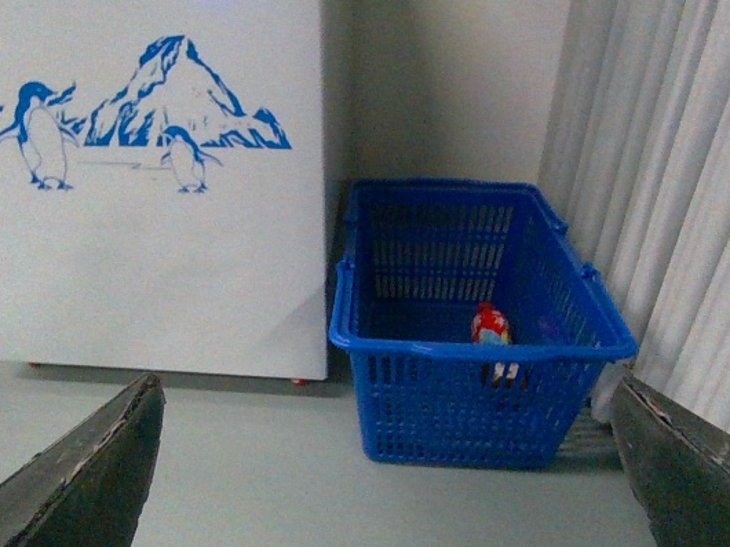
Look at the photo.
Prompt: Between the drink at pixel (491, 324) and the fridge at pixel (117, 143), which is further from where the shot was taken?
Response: drink

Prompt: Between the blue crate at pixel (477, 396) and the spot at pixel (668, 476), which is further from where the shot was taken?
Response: blue crate at pixel (477, 396)

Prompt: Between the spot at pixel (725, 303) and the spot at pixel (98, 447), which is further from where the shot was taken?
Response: spot at pixel (725, 303)

